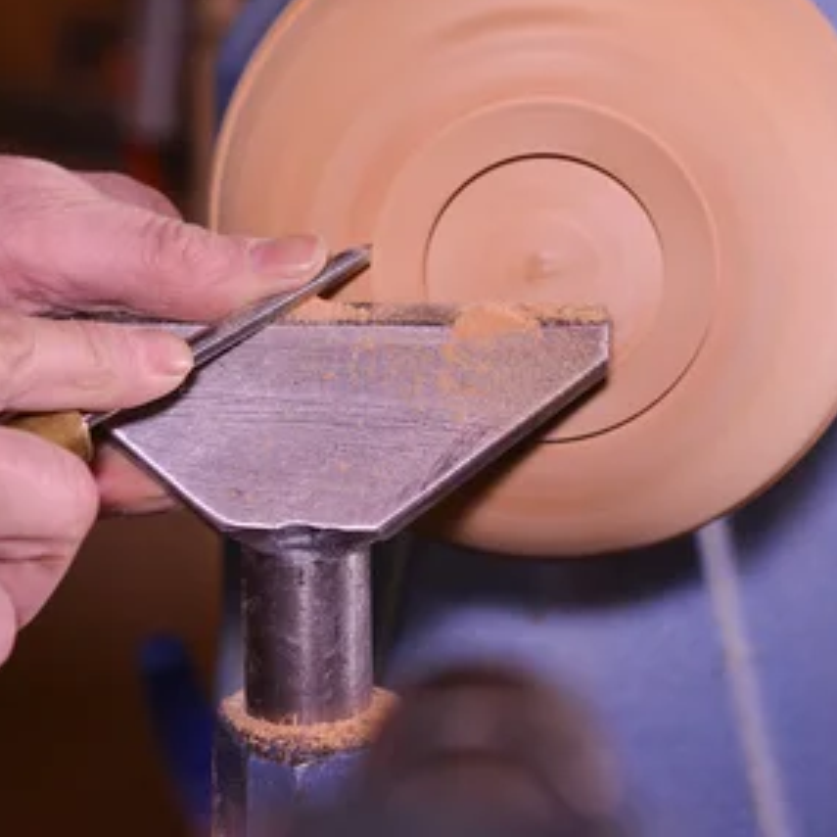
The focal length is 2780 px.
Q: I want to know how far the wood turning chisel at (204,350) is from the wood lathe at (662,201).
A: around 0.131 metres
Q: Distance of the spot at (397,89) relative to the spinning wood blank at (588,186)?
A: around 0.058 metres
Q: Can you tell how far the spot at (397,89) is from the camera?
A: around 0.763 metres
